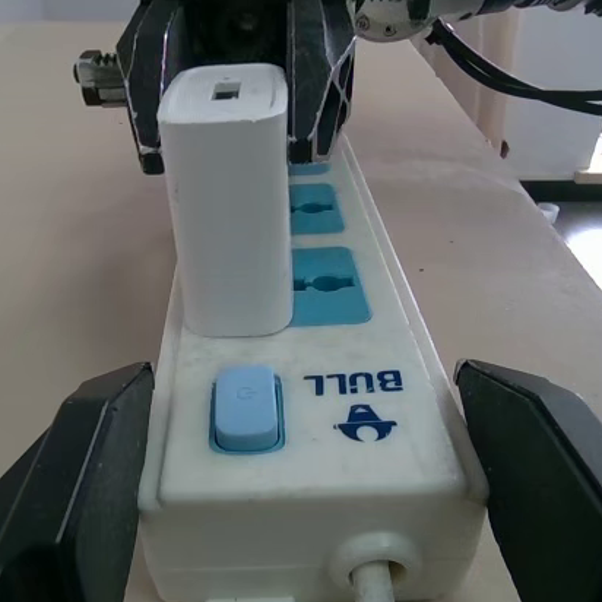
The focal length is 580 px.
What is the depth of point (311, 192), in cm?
17.4
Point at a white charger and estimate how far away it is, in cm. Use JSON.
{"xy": [227, 205], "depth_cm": 10.0}
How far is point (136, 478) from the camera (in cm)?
9.0
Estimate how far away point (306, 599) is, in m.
0.107
